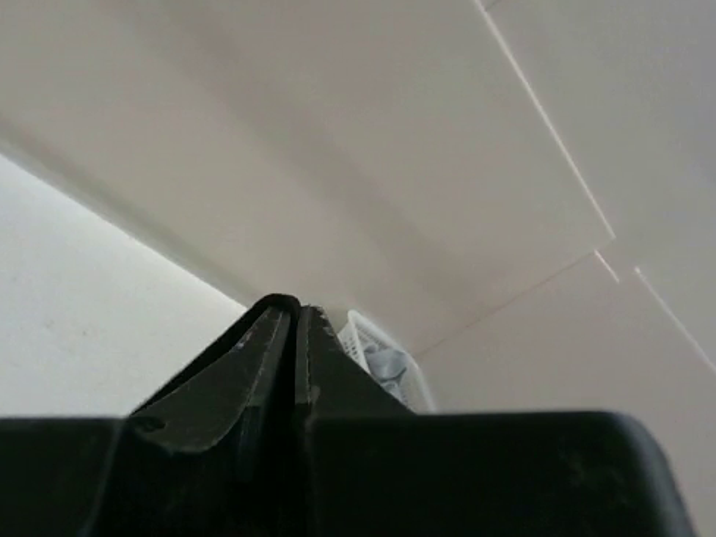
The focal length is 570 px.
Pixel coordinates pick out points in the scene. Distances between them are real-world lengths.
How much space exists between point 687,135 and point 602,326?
331mm

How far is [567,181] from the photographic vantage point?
36.10 inches

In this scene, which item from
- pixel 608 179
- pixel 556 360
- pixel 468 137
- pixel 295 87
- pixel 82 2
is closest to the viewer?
pixel 82 2

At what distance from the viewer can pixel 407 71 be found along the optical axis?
71.8 centimetres

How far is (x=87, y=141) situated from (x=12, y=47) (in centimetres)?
13.6

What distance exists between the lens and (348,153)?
0.791 m

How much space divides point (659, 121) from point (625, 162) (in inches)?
2.94

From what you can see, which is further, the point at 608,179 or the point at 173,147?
the point at 608,179

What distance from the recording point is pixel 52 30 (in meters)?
0.590

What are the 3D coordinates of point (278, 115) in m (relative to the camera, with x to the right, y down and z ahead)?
(-0.103, -0.197, 0.724)

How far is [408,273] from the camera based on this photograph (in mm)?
1000

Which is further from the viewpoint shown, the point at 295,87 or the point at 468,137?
the point at 468,137

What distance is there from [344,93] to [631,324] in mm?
622

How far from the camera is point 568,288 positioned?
1.075 meters

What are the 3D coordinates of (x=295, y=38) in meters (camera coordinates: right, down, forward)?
(-0.073, -0.269, 0.658)

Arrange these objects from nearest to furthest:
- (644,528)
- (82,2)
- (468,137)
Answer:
(644,528)
(82,2)
(468,137)

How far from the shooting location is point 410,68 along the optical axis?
0.717m

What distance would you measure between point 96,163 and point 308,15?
0.333 meters

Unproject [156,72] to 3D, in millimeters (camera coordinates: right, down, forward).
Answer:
(-237, -231, 649)

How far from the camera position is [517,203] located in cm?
92.9

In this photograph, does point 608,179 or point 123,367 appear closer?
point 123,367

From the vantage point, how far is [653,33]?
0.783m

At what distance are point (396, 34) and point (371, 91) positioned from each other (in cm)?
7.7
